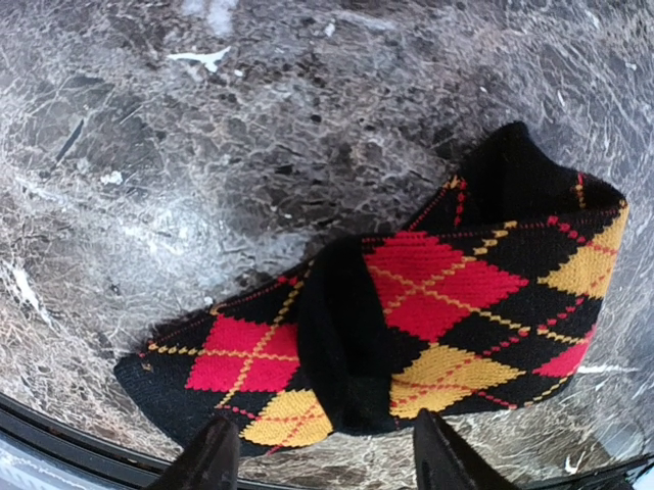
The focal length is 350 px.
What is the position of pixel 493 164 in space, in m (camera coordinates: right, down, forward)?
(0.054, -0.025, 0.098)

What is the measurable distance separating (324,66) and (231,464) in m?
0.114

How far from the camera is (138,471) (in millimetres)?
149

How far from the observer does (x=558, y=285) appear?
0.082 metres

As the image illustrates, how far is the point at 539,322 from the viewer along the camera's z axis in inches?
3.50

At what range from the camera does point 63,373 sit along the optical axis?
0.399 ft

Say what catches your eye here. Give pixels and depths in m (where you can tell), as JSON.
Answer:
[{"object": "black band", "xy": [347, 347]}, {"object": "socks", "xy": [439, 296], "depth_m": 0.097}]

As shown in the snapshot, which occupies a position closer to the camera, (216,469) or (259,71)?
(216,469)

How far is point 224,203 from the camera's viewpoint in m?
0.102

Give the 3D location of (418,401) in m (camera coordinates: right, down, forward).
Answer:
(0.034, 0.053, 0.109)

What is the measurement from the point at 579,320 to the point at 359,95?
0.096 metres

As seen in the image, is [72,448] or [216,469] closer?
[216,469]

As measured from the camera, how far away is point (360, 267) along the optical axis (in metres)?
0.100

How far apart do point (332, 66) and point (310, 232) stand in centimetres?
5.0

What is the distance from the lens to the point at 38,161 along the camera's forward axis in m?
0.090

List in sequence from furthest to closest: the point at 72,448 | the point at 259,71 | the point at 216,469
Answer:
the point at 72,448 → the point at 259,71 → the point at 216,469

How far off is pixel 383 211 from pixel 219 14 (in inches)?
3.05

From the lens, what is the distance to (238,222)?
105 millimetres
